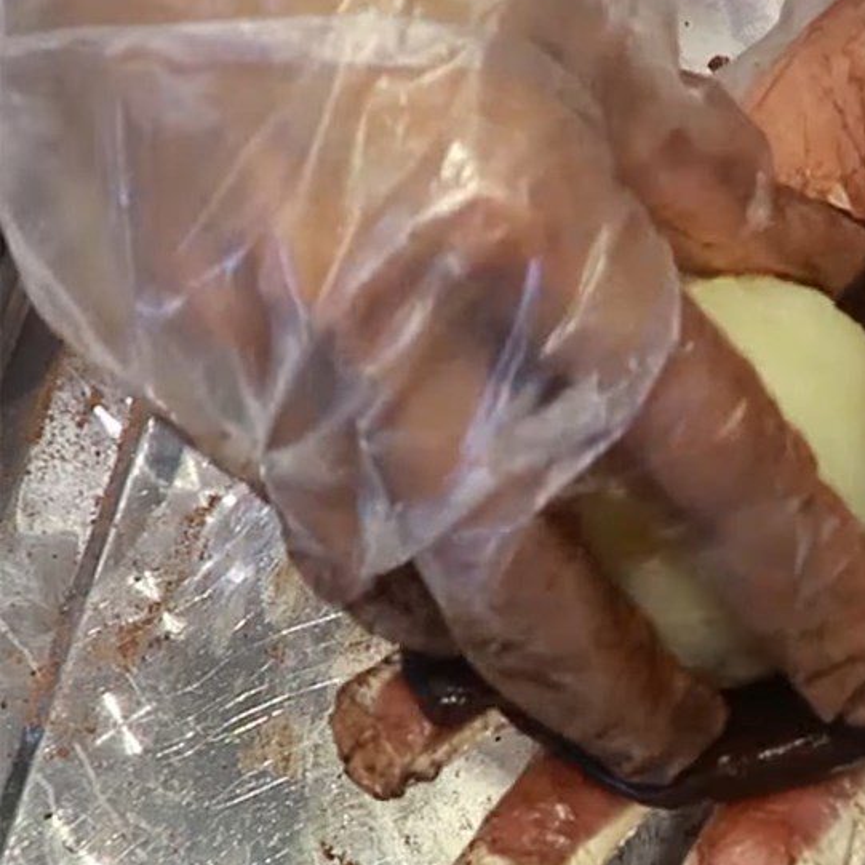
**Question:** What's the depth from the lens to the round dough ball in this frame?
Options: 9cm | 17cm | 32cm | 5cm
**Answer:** 32cm

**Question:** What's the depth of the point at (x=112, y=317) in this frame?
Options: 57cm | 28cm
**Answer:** 28cm

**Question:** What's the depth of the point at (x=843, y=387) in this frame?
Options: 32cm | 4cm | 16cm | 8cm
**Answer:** 32cm

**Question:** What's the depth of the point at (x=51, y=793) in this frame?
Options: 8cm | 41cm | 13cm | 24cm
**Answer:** 41cm

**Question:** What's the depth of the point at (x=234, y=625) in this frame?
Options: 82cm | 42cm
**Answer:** 42cm

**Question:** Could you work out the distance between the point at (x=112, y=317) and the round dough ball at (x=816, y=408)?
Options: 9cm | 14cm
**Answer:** 9cm

